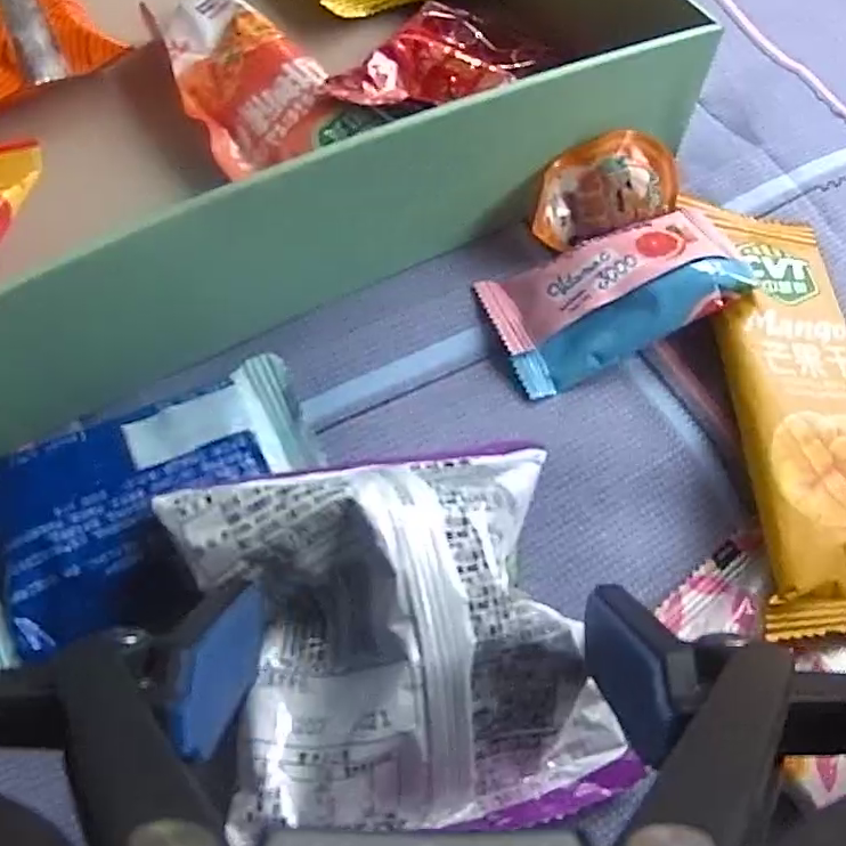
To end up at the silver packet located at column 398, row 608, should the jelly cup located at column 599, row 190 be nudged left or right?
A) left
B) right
A

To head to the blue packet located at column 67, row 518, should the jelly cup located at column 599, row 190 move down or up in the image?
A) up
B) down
B

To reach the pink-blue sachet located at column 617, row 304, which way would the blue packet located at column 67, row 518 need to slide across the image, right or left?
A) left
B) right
B

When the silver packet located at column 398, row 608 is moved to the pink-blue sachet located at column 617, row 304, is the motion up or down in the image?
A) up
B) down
A

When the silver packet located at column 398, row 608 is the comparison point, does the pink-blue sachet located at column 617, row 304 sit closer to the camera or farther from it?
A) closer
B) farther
B

